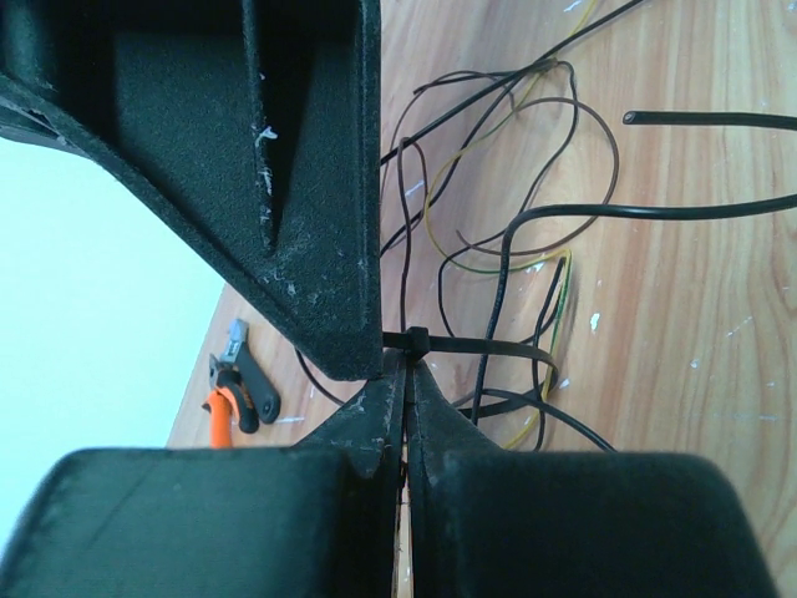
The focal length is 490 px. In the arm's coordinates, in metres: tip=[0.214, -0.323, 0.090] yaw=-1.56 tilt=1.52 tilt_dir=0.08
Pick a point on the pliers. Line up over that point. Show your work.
Pliers: at (242, 391)
Where the gripper would land: (549, 420)
Gap right in the image ≈ -0.287 m
Gap up in the image ≈ 0.105 m
Image right, in the arm's axes = (cos(yaw), sin(yaw)) = (cos(-1.56), sin(-1.56)) = (0.011, -1.000)
Image up, in the arm's axes = (-sin(yaw), cos(yaw)) = (1.000, 0.011)
Move = gap right × image right + gap up × image up = -0.287 × (0.011, -1.000) + 0.105 × (1.000, 0.011) = (0.102, 0.288) m
Goal = tip + move = (0.214, -0.323) + (0.102, 0.288) = (0.316, -0.035) m
Length of the move = √(0.102² + 0.288²) = 0.306 m
Already lined up (within 0.02 m)? 0.306 ≥ 0.02, so no
